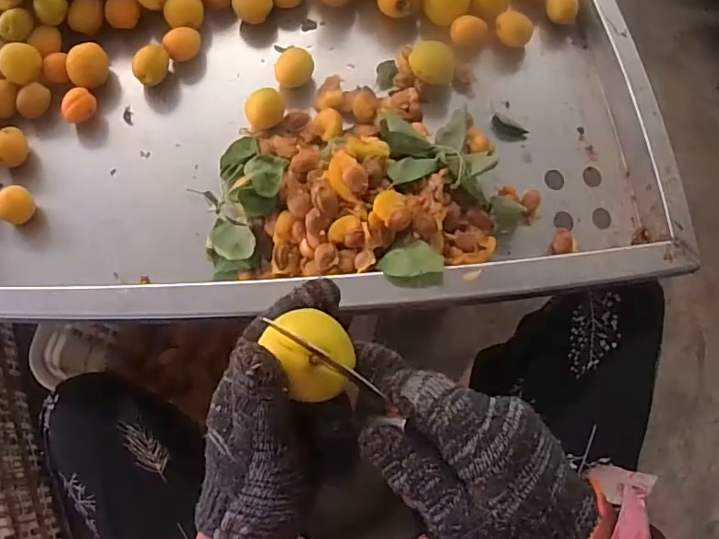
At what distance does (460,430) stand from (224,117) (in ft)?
1.212

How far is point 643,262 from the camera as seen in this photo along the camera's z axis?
415 mm

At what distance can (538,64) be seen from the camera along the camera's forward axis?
0.527 meters

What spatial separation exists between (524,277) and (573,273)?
0.041 metres

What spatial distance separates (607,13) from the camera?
0.479m

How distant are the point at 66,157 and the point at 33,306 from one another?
173mm

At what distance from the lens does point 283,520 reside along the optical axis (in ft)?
0.905

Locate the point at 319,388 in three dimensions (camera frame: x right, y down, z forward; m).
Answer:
(-0.017, 0.055, 0.259)

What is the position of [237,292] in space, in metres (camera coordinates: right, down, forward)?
(-0.089, 0.017, 0.407)

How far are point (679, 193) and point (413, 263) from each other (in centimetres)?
25.3

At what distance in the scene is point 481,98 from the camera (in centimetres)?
51.5

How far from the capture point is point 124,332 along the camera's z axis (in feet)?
2.433

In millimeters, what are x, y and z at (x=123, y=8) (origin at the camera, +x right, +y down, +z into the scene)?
(-230, -261, 489)

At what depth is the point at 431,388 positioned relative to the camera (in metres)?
0.250

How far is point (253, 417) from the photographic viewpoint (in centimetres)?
24.8

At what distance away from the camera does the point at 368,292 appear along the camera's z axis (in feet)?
1.326
